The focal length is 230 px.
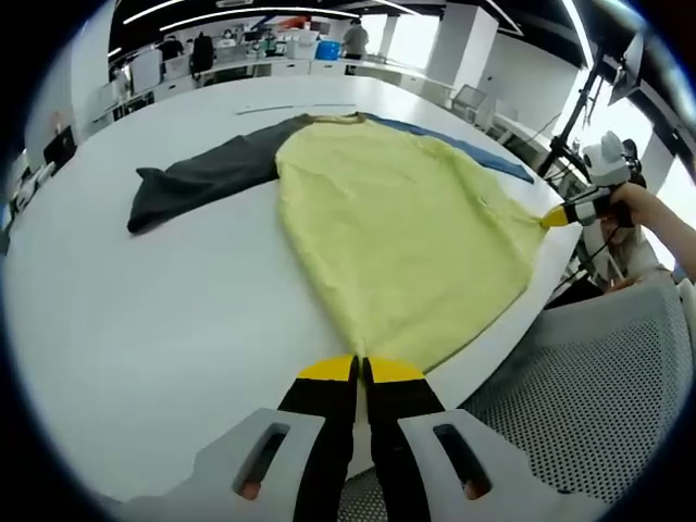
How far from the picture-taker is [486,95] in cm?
217.1

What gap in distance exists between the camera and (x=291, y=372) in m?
0.127

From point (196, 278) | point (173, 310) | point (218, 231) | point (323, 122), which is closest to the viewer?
point (173, 310)

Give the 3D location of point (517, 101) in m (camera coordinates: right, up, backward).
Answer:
(2.973, 2.926, -2.744)

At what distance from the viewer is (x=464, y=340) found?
0.497ft

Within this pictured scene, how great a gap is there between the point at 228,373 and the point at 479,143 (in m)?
0.676

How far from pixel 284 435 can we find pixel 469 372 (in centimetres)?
13.9

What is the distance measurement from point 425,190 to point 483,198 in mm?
90

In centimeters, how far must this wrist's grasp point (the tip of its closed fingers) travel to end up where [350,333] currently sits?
1.5

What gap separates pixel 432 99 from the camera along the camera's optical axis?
102.65 inches

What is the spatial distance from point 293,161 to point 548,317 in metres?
0.349

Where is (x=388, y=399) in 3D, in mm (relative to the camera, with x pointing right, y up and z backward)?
(12, -52, -74)

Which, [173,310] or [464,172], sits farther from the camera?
[464,172]

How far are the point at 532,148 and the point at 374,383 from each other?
2.820 m

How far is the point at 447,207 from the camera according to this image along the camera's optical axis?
9.68 inches

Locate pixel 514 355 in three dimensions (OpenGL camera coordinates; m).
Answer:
(0.139, -0.085, -0.156)

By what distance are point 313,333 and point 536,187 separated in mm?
586

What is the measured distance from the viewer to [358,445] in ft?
0.340

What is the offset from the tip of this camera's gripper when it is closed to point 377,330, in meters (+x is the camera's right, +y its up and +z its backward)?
(0.016, 0.005, -0.018)

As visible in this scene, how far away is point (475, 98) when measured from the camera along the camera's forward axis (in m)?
2.297

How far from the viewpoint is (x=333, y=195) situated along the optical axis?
21.9 cm

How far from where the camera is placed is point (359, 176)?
250mm

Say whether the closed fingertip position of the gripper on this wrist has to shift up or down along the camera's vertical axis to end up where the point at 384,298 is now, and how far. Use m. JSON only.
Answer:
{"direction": "up", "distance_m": 0.023}

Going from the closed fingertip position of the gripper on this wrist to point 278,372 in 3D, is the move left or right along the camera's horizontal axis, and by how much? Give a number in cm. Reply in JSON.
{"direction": "left", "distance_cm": 4.7}

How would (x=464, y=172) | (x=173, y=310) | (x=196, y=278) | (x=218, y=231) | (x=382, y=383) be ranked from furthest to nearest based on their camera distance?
(x=464, y=172)
(x=218, y=231)
(x=196, y=278)
(x=173, y=310)
(x=382, y=383)

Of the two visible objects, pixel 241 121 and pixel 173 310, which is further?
pixel 241 121

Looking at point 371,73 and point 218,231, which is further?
point 371,73
